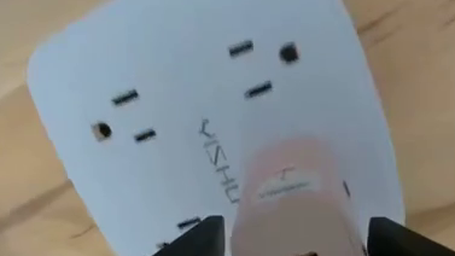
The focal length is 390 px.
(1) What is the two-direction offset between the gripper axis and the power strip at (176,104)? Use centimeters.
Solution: left 3.7 cm, then up 3.3 cm
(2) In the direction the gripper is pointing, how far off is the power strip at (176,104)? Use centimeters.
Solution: around 2.2 cm
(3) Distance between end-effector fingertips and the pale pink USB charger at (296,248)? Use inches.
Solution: around 1.0 in
